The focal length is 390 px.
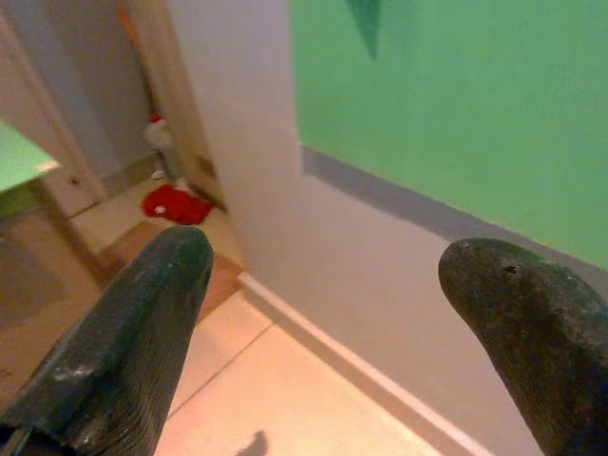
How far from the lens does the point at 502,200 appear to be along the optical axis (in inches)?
14.30

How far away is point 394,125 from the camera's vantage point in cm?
40.2

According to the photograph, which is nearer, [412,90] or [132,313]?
[132,313]

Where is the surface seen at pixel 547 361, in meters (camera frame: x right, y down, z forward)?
(0.043, 0.024, 0.067)

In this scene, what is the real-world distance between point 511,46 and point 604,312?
0.298 m

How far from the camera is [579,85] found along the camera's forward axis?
0.278m

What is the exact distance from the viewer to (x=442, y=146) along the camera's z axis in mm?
376

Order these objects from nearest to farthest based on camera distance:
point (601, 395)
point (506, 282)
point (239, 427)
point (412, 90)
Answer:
point (601, 395) → point (506, 282) → point (412, 90) → point (239, 427)

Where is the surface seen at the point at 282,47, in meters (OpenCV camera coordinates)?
(-0.025, -0.217, 0.469)

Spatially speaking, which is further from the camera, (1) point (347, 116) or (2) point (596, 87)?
(1) point (347, 116)

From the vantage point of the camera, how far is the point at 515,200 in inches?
13.94

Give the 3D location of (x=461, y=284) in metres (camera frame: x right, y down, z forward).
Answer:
(0.038, 0.015, 0.093)

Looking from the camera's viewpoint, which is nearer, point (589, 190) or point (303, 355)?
point (589, 190)

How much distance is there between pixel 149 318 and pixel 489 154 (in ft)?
1.159

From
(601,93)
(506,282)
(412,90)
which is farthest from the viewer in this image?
(412,90)

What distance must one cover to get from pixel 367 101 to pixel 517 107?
14.9 centimetres

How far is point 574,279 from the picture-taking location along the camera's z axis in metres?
0.070

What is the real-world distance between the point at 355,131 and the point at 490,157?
15.3 centimetres

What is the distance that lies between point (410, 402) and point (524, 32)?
65.7 cm

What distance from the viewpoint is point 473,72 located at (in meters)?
0.321

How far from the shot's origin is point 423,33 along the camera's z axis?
0.333 meters

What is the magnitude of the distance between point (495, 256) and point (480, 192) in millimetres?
321

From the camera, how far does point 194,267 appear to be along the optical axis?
8.5cm
